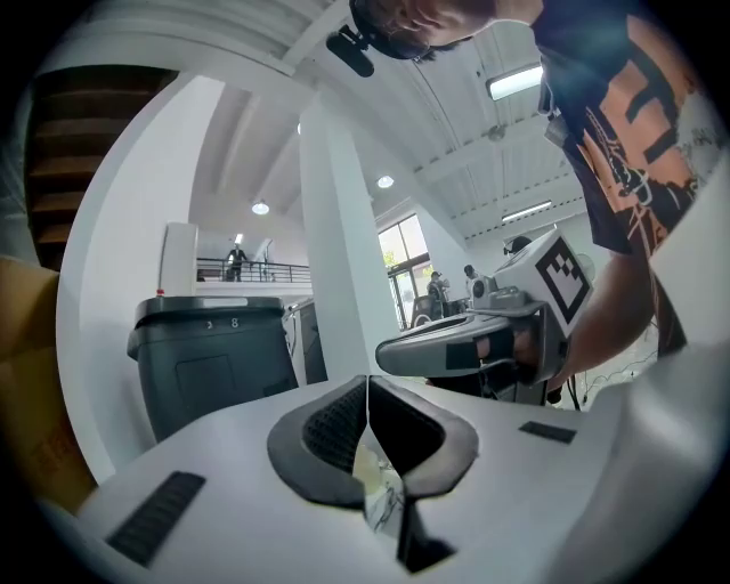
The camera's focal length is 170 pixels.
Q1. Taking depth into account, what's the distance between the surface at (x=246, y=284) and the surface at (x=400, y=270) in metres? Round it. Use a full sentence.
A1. The real-world distance between the surface at (x=246, y=284) and the surface at (x=400, y=270) is approximately 4.9 meters.

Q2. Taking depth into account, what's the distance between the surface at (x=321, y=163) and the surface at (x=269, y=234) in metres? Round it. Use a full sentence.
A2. The real-world distance between the surface at (x=321, y=163) and the surface at (x=269, y=234) is approximately 5.7 meters.

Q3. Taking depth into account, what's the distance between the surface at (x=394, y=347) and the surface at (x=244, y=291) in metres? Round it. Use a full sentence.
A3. The real-world distance between the surface at (x=394, y=347) and the surface at (x=244, y=291) is approximately 5.8 meters.

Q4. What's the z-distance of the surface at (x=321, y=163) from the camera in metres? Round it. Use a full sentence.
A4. The distance between the camera and the surface at (x=321, y=163) comes out to 0.6 meters.

